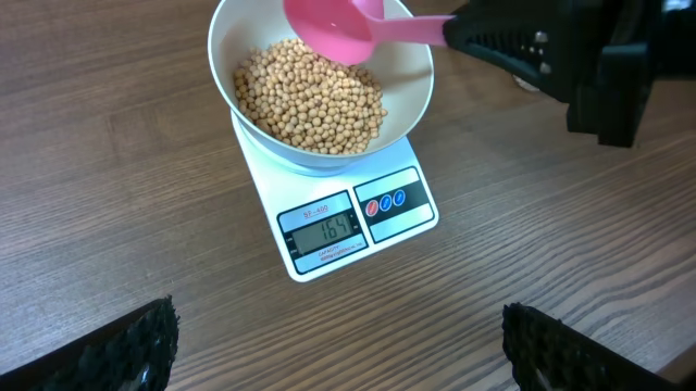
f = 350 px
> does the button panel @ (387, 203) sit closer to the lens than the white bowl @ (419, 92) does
no
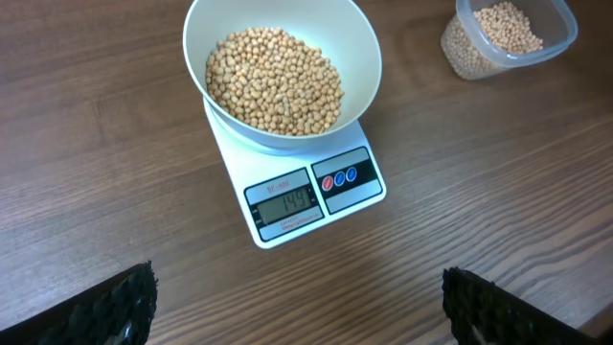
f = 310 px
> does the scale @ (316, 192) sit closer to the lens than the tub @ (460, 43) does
yes
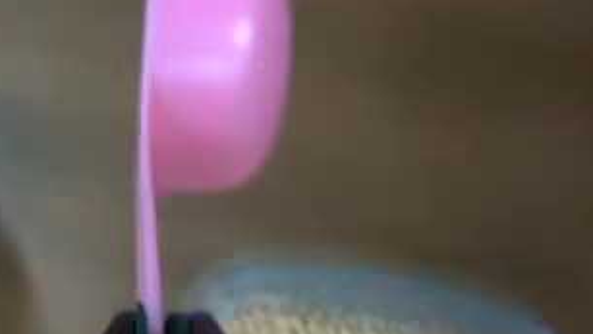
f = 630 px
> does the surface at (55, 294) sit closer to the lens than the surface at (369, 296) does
no
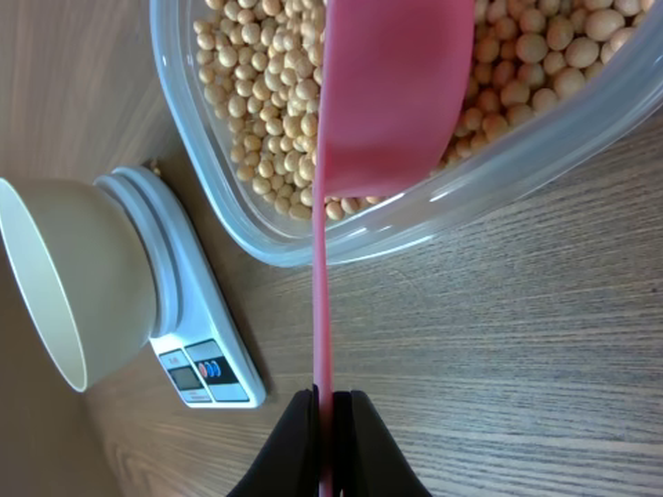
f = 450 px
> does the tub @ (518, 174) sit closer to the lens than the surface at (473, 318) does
yes
